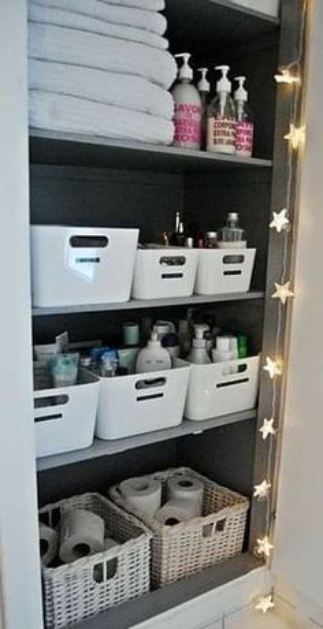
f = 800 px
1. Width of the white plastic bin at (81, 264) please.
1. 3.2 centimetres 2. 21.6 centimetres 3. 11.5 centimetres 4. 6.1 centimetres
2
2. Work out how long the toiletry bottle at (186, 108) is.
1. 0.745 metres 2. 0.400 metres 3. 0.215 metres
3
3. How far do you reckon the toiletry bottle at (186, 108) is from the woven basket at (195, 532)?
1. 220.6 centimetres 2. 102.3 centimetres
2
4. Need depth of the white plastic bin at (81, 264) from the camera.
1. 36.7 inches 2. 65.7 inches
2
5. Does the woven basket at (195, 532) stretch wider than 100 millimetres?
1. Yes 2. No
1
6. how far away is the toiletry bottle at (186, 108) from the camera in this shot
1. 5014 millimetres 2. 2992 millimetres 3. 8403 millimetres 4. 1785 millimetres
4
